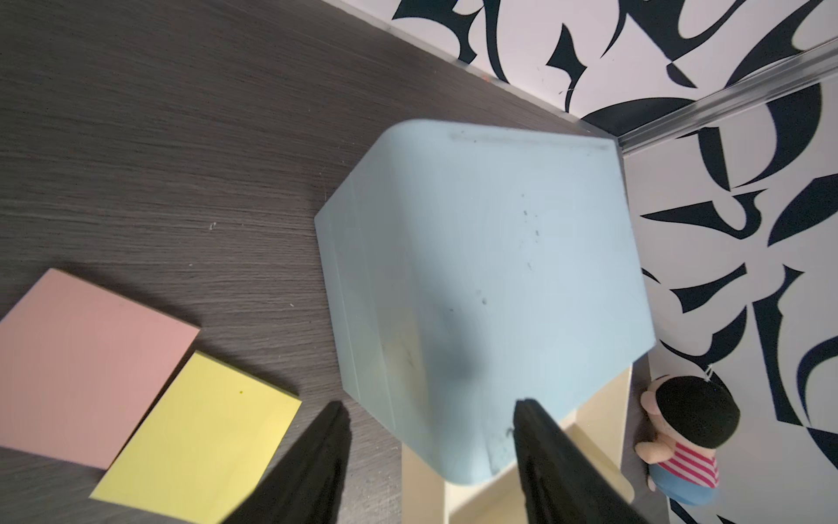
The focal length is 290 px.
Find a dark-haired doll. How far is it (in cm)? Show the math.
Position in the image: (691, 408)
Edges: (663, 492), (700, 377)
Size in pixels = √((700 - 663)² + (492 - 377)²) = 121 px
Actual size ≈ 17.3 cm
Depth = focal length · actual size / size in pixels = 290 · 17.3 / 121 = 41.5 cm
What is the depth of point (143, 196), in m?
0.19
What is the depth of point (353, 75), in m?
0.29
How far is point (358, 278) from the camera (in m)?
0.16
